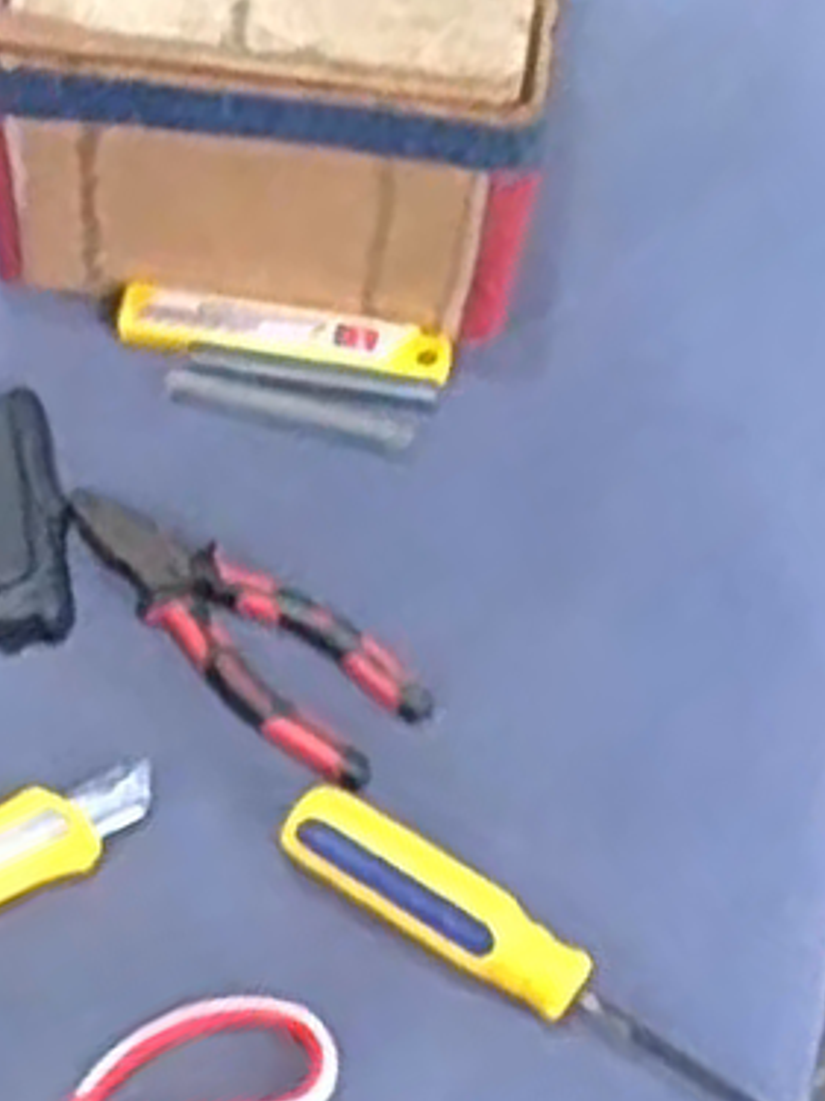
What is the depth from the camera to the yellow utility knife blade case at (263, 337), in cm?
80.8
